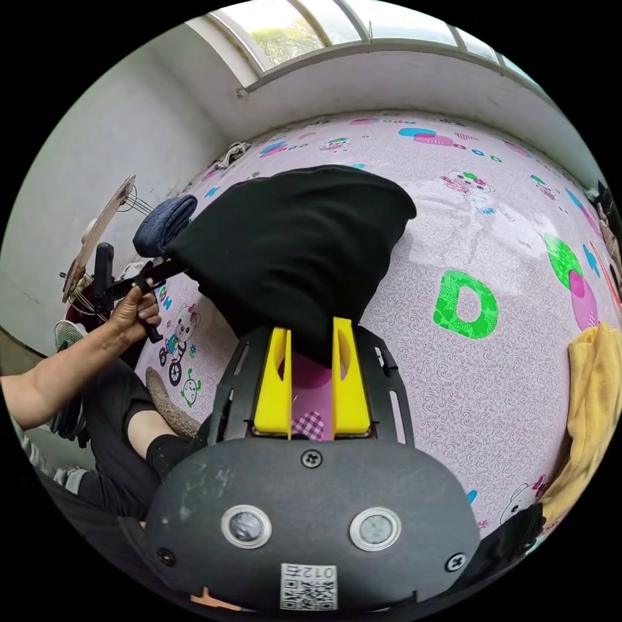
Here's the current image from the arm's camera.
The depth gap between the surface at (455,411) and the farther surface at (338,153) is 23.4 inches.
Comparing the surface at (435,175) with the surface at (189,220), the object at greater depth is the surface at (189,220).
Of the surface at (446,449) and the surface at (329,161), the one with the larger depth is the surface at (329,161).
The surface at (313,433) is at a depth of 16.6 inches.
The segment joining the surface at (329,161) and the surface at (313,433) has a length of 54.2 inches.
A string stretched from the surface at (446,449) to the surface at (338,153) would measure 60.8 inches.
